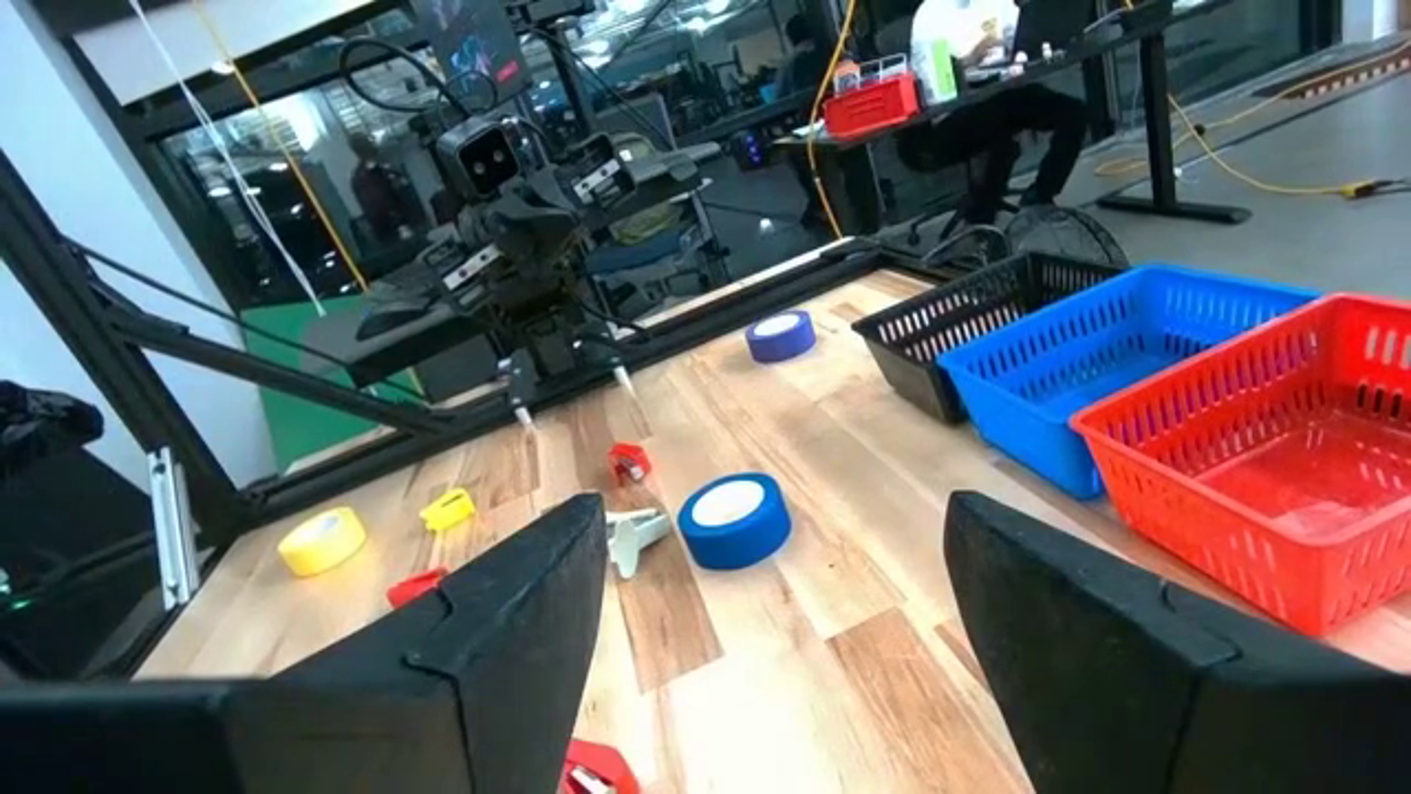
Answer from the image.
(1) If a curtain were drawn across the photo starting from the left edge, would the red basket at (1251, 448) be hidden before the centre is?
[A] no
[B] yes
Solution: [A] no
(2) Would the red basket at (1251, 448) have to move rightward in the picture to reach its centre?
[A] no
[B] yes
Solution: [A] no
